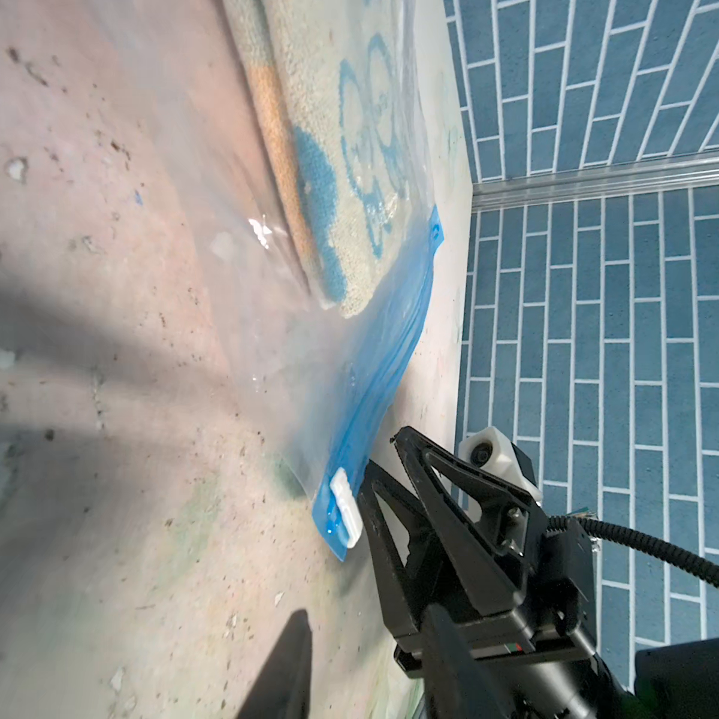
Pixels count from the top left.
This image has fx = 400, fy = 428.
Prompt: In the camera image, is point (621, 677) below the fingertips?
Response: yes

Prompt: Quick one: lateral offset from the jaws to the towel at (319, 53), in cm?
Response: 2.1 to the left

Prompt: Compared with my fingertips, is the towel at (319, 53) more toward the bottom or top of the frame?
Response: top

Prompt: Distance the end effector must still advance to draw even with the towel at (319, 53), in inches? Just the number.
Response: 6.1

